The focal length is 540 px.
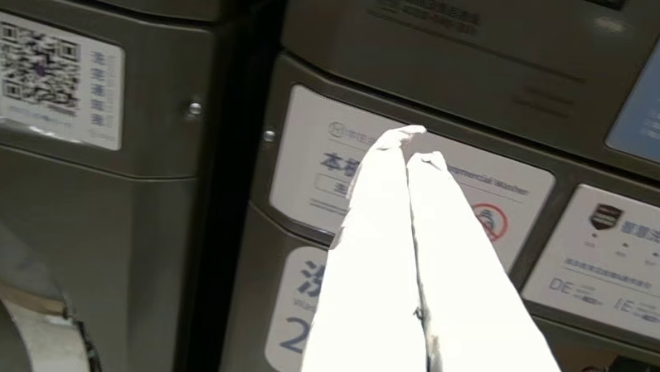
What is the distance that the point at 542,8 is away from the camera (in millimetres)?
331

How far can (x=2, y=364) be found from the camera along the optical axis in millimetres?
547

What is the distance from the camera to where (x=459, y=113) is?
37.0 centimetres

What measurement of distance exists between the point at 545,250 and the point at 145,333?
0.363 metres

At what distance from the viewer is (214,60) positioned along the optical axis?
392 mm

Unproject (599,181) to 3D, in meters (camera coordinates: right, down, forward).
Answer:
(0.193, -0.003, 0.375)

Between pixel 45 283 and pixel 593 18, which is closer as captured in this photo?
pixel 593 18

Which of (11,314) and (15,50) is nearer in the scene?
(15,50)

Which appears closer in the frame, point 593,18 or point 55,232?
point 593,18

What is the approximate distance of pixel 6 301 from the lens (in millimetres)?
507

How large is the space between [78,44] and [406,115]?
0.231 m

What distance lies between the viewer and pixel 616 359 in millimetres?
445

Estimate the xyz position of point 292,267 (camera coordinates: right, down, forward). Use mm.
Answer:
(-30, 67, 445)

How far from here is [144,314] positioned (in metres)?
0.498

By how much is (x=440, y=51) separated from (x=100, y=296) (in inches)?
14.15

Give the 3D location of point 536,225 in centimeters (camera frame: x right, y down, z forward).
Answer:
(15.6, 2.9, 39.7)

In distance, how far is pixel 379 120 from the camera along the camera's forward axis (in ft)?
1.242

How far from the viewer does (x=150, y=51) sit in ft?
1.244

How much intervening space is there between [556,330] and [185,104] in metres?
0.348

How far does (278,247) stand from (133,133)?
14.0 centimetres

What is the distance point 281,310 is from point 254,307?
0.024m
